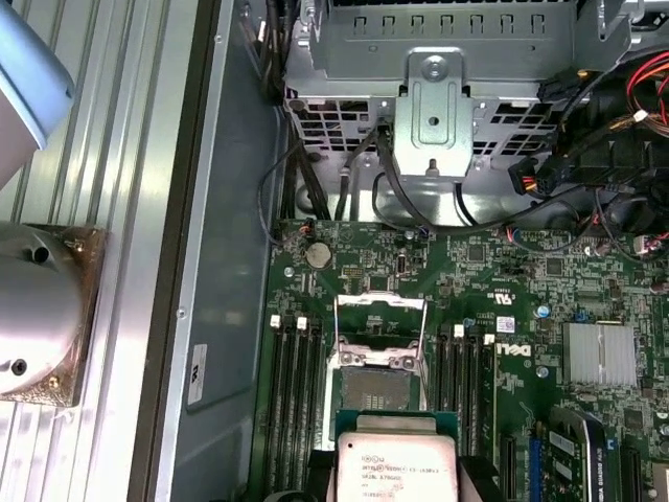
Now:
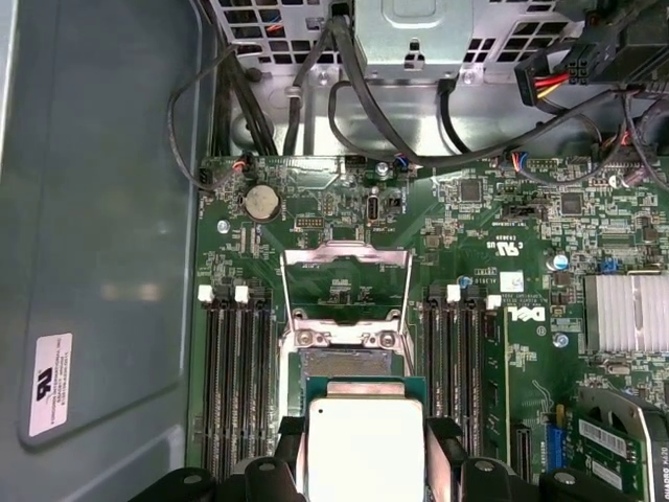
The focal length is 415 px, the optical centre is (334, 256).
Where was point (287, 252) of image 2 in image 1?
[339, 296]
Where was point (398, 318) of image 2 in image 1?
[417, 347]
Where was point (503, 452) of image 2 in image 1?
[491, 452]
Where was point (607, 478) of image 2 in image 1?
[564, 472]
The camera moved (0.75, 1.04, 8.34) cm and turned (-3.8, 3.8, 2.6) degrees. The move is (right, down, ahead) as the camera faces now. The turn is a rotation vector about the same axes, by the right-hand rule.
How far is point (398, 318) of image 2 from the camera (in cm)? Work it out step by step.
In image 1: (417, 347)
Lens distortion: small
With the camera's turn undone = (417, 347) rotated by (3.8, -3.8, -2.6) degrees = (391, 315)
Parallax in x = 391 - 398 = -7 px, too small to triangulate
Depth ≈ 23.5 cm
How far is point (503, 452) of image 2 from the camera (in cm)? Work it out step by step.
In image 1: (491, 452)
Lens distortion: small
With the camera's turn undone = (491, 452) rotated by (3.8, -3.8, -2.6) degrees = (464, 409)
Parallax in y = 409 - 452 = -43 px
Pixels from centre = 409 - 256 = 153 px
Depth = (focal length × move down - pixels from centre × move ahead) / parallax = (415 × 1.04 - 153 × 8.34) / (-43) = (431.6 - 1276.02) / (-43) = -844.42 / (-43) = 19.6 cm
